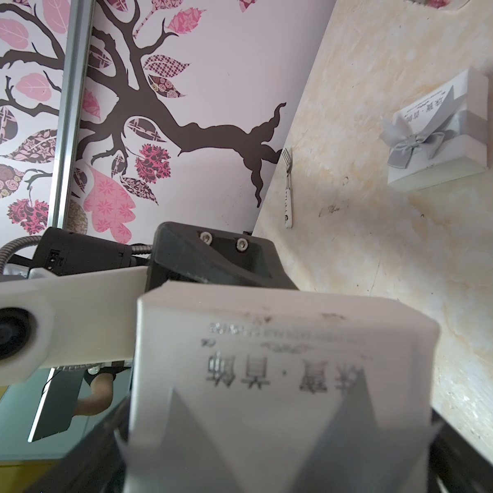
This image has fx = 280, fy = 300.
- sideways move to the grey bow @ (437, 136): right 5.1 inches
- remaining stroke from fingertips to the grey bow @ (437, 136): 6.6 inches
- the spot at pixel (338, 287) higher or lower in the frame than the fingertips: higher
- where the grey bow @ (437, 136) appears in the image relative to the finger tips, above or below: above
